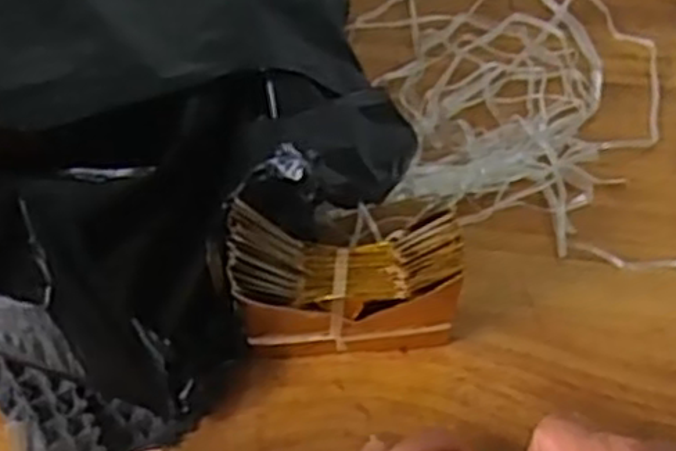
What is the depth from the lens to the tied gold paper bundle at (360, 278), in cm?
43.0
